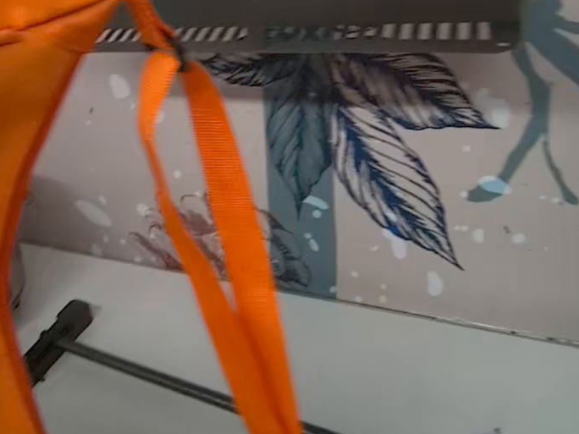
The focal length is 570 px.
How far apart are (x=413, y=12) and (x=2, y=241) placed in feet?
1.113

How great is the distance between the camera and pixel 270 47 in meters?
0.486

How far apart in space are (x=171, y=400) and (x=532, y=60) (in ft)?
1.578

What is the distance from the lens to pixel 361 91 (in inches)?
25.85

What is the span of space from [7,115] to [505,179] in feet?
1.852

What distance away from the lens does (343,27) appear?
0.464 m

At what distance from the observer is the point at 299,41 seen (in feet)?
1.576

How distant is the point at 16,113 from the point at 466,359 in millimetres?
565

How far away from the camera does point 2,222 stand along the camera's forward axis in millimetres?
221

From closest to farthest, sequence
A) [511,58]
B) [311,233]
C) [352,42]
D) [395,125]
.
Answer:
1. [352,42]
2. [511,58]
3. [395,125]
4. [311,233]

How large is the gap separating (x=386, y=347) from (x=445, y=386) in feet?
0.231

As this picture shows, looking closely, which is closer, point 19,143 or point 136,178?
point 19,143

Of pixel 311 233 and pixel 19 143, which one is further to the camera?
pixel 311 233

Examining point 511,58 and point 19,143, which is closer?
point 19,143

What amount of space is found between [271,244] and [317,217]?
0.076 metres

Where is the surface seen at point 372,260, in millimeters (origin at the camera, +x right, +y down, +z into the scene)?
(94, 45, 746)

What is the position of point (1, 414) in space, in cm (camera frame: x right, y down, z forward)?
(-11.7, 7.5, 22.3)

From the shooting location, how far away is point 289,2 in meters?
0.456

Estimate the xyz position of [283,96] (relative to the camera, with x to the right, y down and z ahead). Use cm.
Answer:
(-1.1, -13.6, 68.1)

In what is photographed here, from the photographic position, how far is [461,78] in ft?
2.049

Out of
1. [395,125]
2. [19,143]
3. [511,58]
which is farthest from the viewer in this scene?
[395,125]

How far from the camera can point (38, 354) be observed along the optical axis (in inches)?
24.82

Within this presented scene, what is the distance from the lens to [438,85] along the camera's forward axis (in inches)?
24.89
